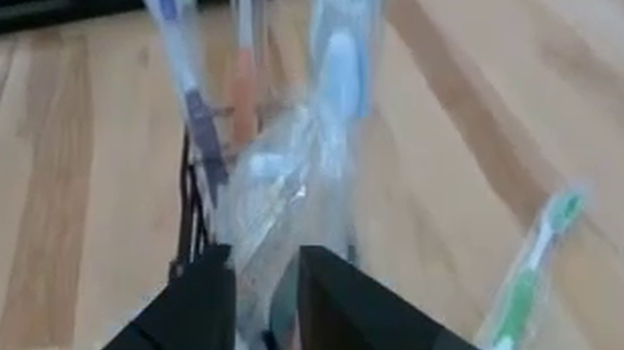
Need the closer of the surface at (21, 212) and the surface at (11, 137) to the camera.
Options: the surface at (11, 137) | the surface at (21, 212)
the surface at (21, 212)

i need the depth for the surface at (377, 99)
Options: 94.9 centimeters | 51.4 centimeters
51.4 centimeters

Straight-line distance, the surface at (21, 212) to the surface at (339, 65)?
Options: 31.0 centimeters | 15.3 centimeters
31.0 centimeters

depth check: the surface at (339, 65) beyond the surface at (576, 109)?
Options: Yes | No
No

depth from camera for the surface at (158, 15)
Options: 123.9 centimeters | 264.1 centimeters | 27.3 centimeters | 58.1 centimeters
27.3 centimeters

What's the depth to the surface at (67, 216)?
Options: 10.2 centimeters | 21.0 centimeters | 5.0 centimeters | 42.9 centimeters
42.9 centimeters

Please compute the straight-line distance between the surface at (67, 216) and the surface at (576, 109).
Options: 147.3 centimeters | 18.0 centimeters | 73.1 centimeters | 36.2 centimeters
36.2 centimeters

